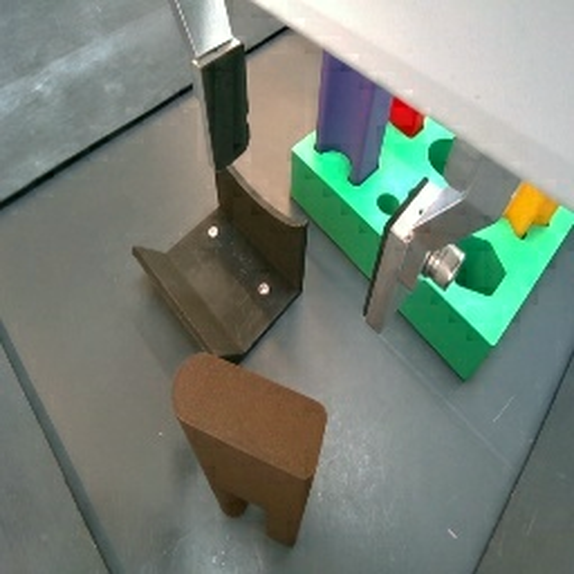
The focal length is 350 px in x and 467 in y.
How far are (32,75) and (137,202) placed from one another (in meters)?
0.17

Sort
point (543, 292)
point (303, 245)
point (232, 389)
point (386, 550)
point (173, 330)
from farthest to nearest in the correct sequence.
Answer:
point (543, 292) → point (173, 330) → point (303, 245) → point (386, 550) → point (232, 389)

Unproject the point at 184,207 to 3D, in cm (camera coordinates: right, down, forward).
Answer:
(-10.7, -6.7, 39.1)

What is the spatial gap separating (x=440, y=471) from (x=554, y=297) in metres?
0.19

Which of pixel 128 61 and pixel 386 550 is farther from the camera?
pixel 128 61

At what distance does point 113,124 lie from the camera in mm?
439

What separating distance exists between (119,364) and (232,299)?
4.24 inches

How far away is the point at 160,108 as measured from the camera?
0.47 m

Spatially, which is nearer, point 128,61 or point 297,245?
point 297,245

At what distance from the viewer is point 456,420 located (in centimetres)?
29.0

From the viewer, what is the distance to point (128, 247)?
364 mm

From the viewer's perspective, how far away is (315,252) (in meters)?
0.37

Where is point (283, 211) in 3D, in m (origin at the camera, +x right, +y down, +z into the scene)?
(0.003, -0.063, 0.391)

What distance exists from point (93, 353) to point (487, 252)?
1.187 ft

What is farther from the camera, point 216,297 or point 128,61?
point 128,61

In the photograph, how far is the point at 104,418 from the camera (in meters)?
0.29

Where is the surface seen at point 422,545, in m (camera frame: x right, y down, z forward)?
(0.102, 0.140, 0.250)

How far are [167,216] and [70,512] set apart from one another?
0.23 m

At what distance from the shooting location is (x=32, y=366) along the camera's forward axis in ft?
1.00

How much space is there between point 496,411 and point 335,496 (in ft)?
0.49

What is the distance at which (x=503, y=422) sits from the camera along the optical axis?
289 mm

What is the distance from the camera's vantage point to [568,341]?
0.32 metres

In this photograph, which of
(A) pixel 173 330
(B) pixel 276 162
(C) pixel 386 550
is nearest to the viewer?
(C) pixel 386 550
